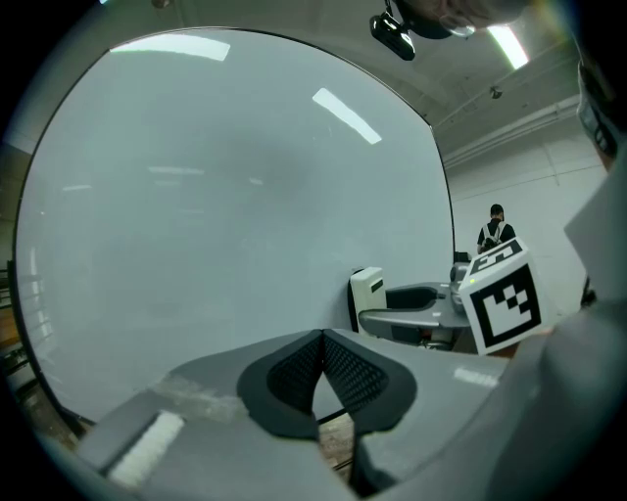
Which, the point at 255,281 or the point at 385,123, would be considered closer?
the point at 255,281

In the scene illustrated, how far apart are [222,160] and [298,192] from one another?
92 millimetres

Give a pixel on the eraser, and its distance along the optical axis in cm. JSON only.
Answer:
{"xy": [366, 296], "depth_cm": 17.4}

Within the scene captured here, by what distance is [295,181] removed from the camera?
6.51 inches

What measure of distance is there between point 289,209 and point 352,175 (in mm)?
116

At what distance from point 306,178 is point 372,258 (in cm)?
15.3

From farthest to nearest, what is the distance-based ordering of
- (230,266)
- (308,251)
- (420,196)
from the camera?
(420,196), (308,251), (230,266)

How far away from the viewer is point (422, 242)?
11.89 inches

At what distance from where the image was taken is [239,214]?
138mm

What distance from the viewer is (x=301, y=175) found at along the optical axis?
0.169 m

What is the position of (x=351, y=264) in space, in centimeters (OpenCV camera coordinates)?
(5.0, 1.8, 20.3)

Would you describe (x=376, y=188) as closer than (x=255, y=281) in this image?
No

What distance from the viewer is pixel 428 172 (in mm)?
337

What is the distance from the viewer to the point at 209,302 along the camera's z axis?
0.123 m

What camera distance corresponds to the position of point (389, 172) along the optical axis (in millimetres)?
248

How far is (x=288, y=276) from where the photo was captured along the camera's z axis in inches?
6.36

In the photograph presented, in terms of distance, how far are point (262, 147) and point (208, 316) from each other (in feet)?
0.639

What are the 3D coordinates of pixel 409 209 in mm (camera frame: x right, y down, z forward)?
(197, -88, 275)

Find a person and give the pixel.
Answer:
(496, 230)
